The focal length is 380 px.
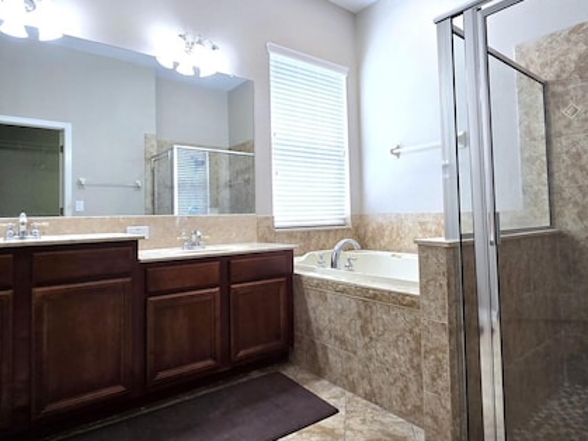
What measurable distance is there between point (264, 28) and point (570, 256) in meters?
2.70

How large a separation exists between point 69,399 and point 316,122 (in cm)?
262

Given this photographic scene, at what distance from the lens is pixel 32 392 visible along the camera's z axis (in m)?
1.69

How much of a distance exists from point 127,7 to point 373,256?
261 centimetres

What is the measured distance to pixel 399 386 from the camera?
6.10 ft

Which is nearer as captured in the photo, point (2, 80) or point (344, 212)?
point (2, 80)

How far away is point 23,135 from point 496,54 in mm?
2483

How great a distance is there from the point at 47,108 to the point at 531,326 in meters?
2.76

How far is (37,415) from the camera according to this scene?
1.71 metres

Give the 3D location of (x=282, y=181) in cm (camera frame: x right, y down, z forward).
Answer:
(-8, -34, 317)

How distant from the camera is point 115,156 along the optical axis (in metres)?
2.41

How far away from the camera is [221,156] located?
2.86 meters

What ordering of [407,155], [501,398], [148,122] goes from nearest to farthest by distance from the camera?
[501,398] < [148,122] < [407,155]

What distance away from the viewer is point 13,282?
64.9 inches

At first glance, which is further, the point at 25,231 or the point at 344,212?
the point at 344,212

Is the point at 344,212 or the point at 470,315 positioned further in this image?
the point at 344,212

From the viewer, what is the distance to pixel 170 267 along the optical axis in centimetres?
206

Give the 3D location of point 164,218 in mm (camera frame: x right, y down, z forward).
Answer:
(-856, -25, 2569)

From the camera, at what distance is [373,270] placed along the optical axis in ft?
10.6

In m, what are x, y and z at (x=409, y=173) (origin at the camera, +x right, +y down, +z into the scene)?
(1.01, -0.42, 3.19)

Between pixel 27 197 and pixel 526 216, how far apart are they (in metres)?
2.57

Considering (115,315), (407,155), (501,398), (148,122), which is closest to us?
(501,398)

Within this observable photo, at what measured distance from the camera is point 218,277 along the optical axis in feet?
7.28
